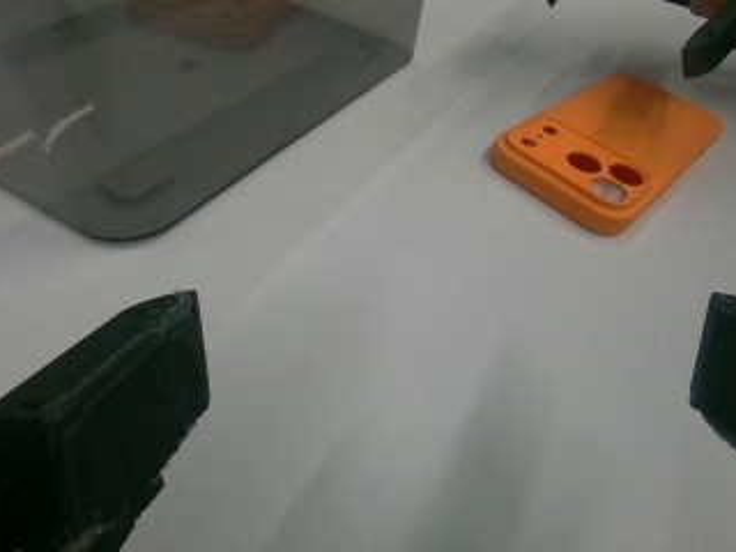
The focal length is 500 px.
The surface at [530, 178] appears at a camera distance of 224 millimeters.
From the viewpoint of this photo, the case located at [608, 150] is 236 millimeters away.
The scene depth at the surface at [205, 449] is 136 millimeters.
Along the camera's viewing axis, the surface at [520, 440] is 146 millimeters out.
The range from the camera to the surface at [44, 422] is 55 millimeters.
Going straight from the surface at [514, 428] to the case located at [608, 150] covers 157 millimeters.
